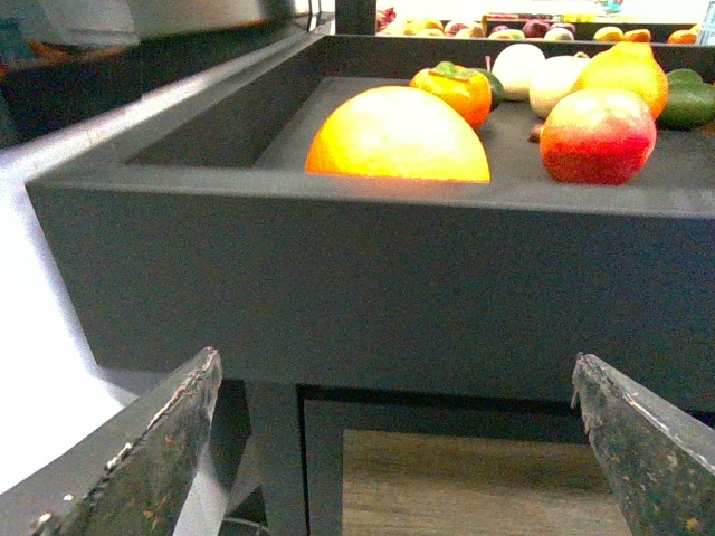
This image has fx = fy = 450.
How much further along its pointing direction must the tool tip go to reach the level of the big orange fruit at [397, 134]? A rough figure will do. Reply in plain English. Moving straight along its axis, the tool tip reaches the level of the big orange fruit at [397, 134] after 0.13 metres.
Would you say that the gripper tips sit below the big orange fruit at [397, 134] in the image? Yes.
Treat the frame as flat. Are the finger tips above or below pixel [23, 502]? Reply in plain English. In the frame, the finger tips are above pixel [23, 502].
